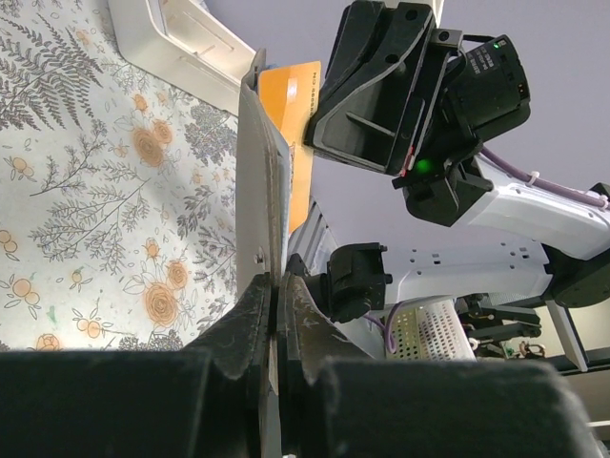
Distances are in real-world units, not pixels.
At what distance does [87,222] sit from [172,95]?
245 mm

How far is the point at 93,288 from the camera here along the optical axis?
1.033ft

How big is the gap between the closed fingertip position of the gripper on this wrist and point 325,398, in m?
0.116

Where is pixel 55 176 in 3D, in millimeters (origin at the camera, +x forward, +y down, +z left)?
(317, -42, 200)

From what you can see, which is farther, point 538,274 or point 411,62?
point 538,274

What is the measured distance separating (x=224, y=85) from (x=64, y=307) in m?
0.367

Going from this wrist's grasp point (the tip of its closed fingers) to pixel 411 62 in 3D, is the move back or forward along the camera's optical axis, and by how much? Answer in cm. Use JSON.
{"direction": "forward", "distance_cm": 10.5}

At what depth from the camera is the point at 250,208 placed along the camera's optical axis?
14.6cm

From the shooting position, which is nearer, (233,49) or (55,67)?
(55,67)

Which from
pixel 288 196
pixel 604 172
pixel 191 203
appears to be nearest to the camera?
pixel 288 196

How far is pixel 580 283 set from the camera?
0.472m

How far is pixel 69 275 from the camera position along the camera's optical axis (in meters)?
0.298

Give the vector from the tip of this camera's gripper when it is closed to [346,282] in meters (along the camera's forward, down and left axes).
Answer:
(0.364, 0.047, -0.061)

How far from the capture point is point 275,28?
71.1cm

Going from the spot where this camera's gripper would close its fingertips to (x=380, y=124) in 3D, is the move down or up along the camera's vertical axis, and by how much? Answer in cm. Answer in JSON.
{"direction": "up", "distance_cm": 8.5}

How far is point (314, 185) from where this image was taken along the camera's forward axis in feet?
2.760

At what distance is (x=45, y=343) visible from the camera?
10.45 inches

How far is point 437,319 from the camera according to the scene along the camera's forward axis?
93.5 centimetres

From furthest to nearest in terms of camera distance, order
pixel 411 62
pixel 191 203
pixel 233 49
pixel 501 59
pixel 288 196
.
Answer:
pixel 233 49 > pixel 191 203 > pixel 501 59 > pixel 411 62 > pixel 288 196

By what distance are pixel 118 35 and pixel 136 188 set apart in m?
0.180

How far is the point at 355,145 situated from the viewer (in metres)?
0.246

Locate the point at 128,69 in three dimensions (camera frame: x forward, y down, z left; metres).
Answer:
(0.446, -0.178, 0.197)

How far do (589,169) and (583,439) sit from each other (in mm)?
827

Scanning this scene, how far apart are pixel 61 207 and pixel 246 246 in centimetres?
23.1

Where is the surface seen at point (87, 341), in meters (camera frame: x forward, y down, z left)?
(0.294, 0.083, 0.162)

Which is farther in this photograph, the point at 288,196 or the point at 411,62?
the point at 411,62

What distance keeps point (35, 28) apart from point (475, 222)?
44.5 centimetres
